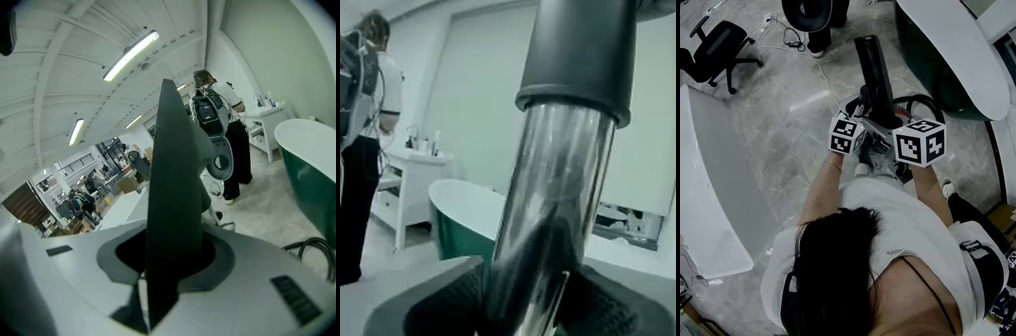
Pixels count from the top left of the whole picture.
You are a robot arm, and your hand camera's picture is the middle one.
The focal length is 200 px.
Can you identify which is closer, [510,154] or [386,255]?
[386,255]

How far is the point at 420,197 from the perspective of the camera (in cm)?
162.8

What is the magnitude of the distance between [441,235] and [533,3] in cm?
227.4

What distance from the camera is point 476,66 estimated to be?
79.60 inches

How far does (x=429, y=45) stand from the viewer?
2.173 meters

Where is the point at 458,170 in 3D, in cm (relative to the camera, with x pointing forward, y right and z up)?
(196.0, -48.6, -2.8)

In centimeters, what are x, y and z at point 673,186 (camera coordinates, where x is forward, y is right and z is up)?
(119.5, 117.1, -14.7)

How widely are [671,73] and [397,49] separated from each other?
3309 millimetres

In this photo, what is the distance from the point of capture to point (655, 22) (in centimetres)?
122.3

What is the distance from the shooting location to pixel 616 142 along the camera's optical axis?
1.401 metres

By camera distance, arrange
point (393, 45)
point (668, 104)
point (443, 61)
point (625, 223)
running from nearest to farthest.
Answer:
point (668, 104) → point (625, 223) → point (443, 61) → point (393, 45)

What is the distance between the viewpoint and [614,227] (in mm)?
1618

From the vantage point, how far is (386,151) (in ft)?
5.227

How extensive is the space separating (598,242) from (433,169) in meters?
1.390

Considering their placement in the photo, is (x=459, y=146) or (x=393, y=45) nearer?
(x=459, y=146)

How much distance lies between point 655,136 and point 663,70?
1.759ft

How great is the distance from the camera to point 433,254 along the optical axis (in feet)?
5.202
